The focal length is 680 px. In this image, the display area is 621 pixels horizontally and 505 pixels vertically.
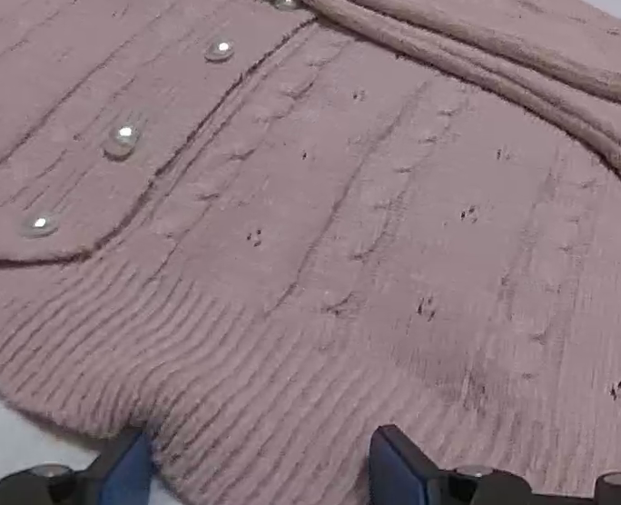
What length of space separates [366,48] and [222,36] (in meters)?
0.070

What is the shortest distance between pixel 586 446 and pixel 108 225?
6.41 inches

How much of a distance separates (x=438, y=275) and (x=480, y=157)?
0.075m

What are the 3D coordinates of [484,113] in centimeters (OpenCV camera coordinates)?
(8.0, -6.3, 29.8)

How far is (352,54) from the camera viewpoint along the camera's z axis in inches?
12.29

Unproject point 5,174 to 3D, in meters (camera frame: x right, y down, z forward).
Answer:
(-0.111, -0.029, 0.228)

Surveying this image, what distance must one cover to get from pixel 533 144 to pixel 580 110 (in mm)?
43

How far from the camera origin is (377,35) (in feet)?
1.062

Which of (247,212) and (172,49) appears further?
(172,49)

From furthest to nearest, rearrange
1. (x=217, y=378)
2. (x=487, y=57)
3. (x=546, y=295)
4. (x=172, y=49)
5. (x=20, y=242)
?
(x=487, y=57), (x=172, y=49), (x=546, y=295), (x=20, y=242), (x=217, y=378)

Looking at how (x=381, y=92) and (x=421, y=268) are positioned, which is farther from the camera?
(x=381, y=92)

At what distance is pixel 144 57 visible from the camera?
0.282 meters

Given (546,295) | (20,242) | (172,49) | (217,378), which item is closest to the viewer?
(217,378)

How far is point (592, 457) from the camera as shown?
6.60 inches

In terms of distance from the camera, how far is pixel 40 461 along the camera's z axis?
0.145 m

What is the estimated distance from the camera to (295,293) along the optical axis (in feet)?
0.691

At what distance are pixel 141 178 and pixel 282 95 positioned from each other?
0.077 m

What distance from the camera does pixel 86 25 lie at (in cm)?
29.6

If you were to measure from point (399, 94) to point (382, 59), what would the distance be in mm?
31

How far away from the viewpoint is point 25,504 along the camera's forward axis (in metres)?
0.080

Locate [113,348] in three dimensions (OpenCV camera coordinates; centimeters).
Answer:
(-5.3, 2.6, 17.5)

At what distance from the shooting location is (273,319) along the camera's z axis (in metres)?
0.201

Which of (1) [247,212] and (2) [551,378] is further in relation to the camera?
(1) [247,212]
